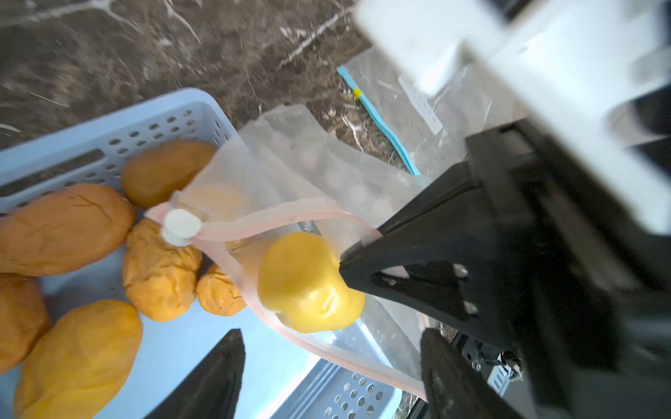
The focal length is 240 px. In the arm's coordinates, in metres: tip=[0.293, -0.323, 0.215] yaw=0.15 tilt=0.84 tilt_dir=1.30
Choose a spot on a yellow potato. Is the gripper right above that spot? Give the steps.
Yellow potato: pixel (308, 286)
Where the gripper would land: (295, 320)
Offset right in the picture: about 0.005 m
Offset up in the picture: about 0.018 m
Picture right, in the arm's axes = (cos(yaw), sin(yaw)) = (cos(0.15), sin(0.15)) = (0.989, 0.149)
Picture up, in the arm's axes = (-sin(yaw), cos(yaw)) = (-0.149, 0.989)
Move = offset right * picture right + offset up * picture up = 0.005 * (0.989, 0.149) + 0.018 * (-0.149, 0.989) = (0.002, 0.019) m
Goal = tip + move = (0.293, -0.323) + (0.002, 0.019) = (0.295, -0.304) m
Distance to move = sqrt(0.002^2 + 0.019^2) = 0.019 m
Lined up (within 0.02 m)? 0.019 < 0.02, so yes
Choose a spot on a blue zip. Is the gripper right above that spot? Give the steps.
Blue zip: pixel (381, 115)
Where the gripper would land: (295, 320)
Offset right in the picture: about 0.177 m
Offset up in the picture: about 0.278 m
Picture right, in the arm's axes = (cos(yaw), sin(yaw)) = (cos(0.15), sin(0.15)) = (0.989, 0.149)
Picture up, in the arm's axes = (-sin(yaw), cos(yaw)) = (-0.149, 0.989)
Move = offset right * picture right + offset up * picture up = 0.177 * (0.989, 0.149) + 0.278 * (-0.149, 0.989) = (0.134, 0.301) m
Goal = tip + move = (0.293, -0.323) + (0.134, 0.301) = (0.427, -0.022) m
Distance to move = sqrt(0.134^2 + 0.301^2) = 0.329 m
Lined up (within 0.02 m)? 0.329 >= 0.02, so no
